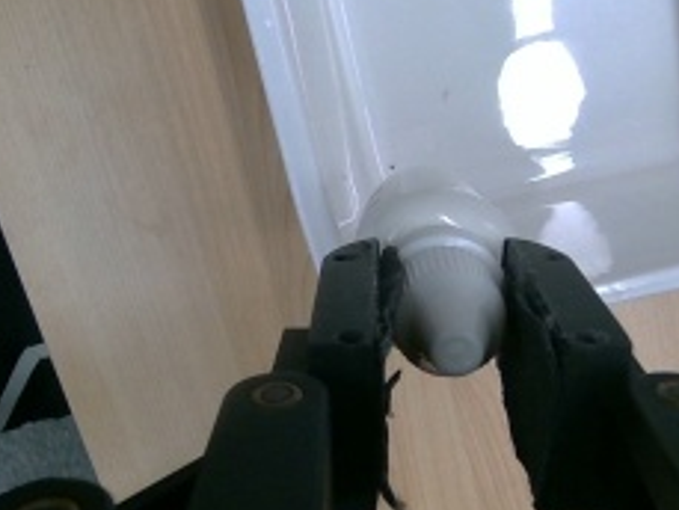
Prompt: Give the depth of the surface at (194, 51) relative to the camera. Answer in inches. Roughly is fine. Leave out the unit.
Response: 10

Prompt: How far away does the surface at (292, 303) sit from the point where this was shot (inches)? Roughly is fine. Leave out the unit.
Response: 11

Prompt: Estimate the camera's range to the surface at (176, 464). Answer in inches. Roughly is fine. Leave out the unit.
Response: 12

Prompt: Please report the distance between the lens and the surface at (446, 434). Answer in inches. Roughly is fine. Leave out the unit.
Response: 11

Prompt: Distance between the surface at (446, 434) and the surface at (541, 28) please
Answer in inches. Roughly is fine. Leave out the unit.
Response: 7

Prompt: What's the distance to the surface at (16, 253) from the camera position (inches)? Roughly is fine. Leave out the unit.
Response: 11

